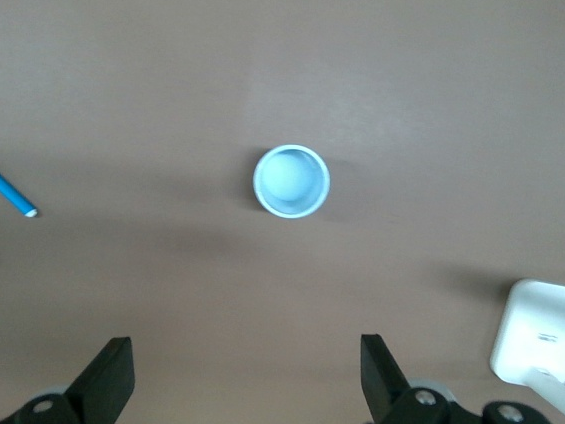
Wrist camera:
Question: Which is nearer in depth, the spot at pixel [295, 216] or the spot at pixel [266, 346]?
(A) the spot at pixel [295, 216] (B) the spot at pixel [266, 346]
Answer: (A)

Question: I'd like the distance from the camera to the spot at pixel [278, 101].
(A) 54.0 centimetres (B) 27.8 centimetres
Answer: (A)

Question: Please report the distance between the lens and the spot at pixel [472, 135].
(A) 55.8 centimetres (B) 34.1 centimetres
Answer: (A)

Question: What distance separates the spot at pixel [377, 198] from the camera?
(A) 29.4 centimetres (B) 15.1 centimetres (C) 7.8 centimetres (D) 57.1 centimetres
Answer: (D)

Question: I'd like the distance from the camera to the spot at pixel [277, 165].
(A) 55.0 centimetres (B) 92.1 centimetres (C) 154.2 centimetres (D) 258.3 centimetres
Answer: (A)

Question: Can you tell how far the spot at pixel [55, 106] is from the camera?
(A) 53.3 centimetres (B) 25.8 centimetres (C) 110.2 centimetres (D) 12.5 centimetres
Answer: (A)

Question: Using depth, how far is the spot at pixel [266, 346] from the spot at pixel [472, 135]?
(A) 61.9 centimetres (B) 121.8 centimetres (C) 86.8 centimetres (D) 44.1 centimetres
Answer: (D)

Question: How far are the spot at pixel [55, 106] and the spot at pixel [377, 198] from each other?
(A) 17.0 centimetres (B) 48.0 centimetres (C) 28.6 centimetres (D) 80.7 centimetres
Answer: (B)

